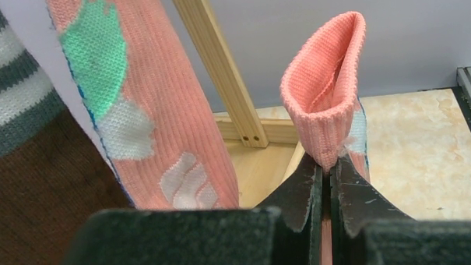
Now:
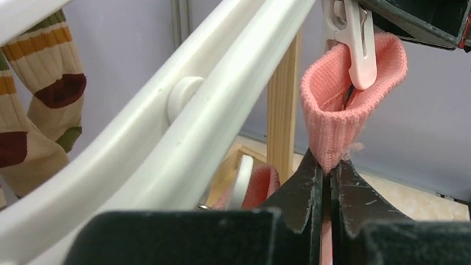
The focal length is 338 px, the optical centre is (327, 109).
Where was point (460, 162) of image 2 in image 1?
[429, 51]
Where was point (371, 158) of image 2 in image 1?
hidden
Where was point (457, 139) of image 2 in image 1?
[416, 29]
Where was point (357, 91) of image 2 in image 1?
moved
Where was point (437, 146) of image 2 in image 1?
[400, 45]
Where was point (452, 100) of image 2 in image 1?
out of view
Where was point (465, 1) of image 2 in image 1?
out of view
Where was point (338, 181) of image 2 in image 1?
on the gripper
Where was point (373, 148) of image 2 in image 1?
hidden
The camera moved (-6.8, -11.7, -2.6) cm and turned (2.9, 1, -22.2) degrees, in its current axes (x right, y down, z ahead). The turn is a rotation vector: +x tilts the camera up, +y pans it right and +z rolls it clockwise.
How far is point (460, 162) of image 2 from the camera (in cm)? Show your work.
Same point in image 1: (429, 51)
Lens distortion: small
Without the rotation = (429, 51) rotated by (-2.9, -1, 22.2) degrees = (433, 109)
Disparity in y = 109 - 162 = -53 px
Pixels from centre = 109 - 109 = 0 px
Depth = (focal length · move down - pixels from centre · move ahead) / disparity = (338 · (-11.7) - 0 · (-2.6)) / (-53) = (-3954.6 - 0) / (-53) = -3954.6 / (-53) = 74.6 cm
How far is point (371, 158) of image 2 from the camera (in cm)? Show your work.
Same point in image 1: hidden, so can't triangulate
Depth by eye ≈ 80.3 cm
